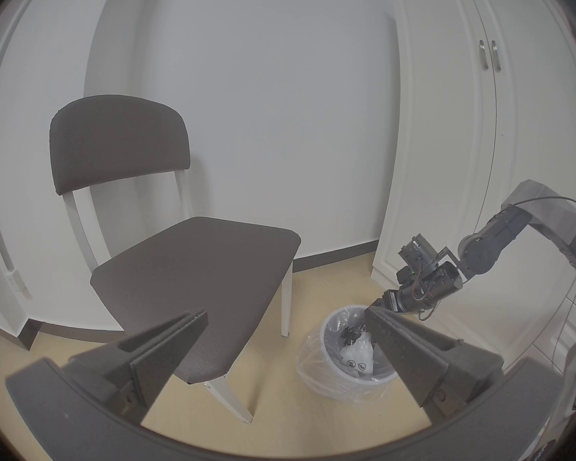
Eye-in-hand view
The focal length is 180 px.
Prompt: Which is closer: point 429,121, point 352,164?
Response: point 429,121

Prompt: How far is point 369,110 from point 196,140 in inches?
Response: 32.9

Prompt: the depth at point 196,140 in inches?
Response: 22.0

